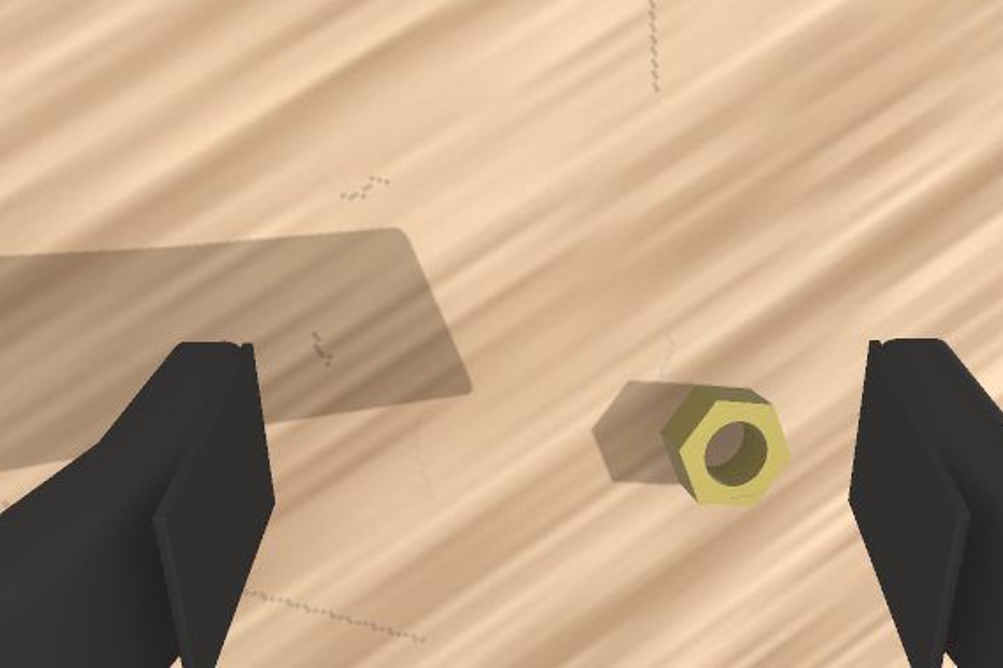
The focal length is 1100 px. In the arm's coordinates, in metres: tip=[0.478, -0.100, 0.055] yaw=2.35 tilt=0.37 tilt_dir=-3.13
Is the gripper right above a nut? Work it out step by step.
Nut: at (744, 464)
Spot straight below the gripper: (509, 359)
Error right in the picture ~ 0.035 m
Error up in the picture ~ -0.018 m
Picture right, in the arm's axes = (cos(yaw), sin(yaw)) = (cos(2.35), sin(2.35)) = (-0.703, 0.711)
Picture up, in the arm's axes = (-sin(yaw), cos(yaw)) = (-0.711, -0.703)
Move = error right * picture right + error up * picture up = 0.035 * (-0.703, 0.711) + (-0.018) * (-0.711, -0.703) = (-0.012, 0.038) m
Goal = tip + move = (0.478, -0.100) + (-0.012, 0.038) = (0.466, -0.062) m
Distance to move = sqrt((-0.012)**2 + 0.038**2) = 0.040 m
Lined up (within 0.02 m)? 0.040 >= 0.02, so no
